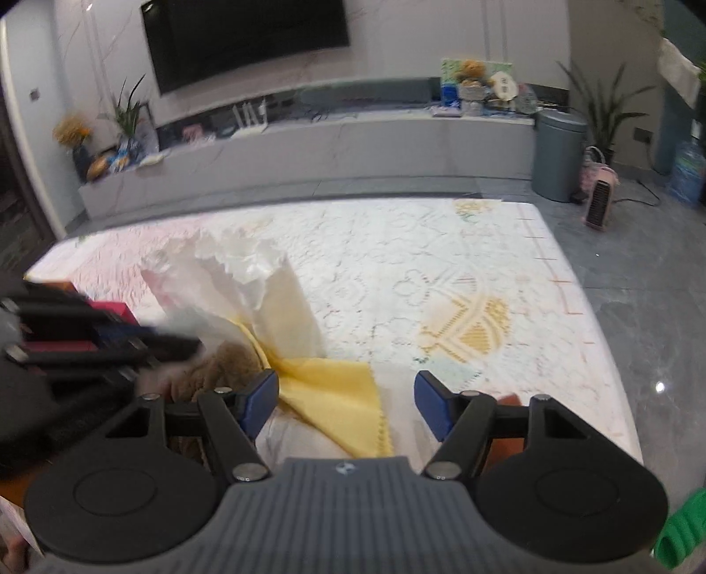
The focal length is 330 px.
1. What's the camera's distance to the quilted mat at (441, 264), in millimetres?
337mm.
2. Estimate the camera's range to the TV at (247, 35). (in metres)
I'd estimate 1.184m.
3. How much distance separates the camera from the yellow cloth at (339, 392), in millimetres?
Depth: 210mm.
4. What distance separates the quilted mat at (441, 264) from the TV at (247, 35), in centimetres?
It comes to 162.2cm.
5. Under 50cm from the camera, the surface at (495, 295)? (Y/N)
Y
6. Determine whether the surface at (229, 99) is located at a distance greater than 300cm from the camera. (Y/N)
N
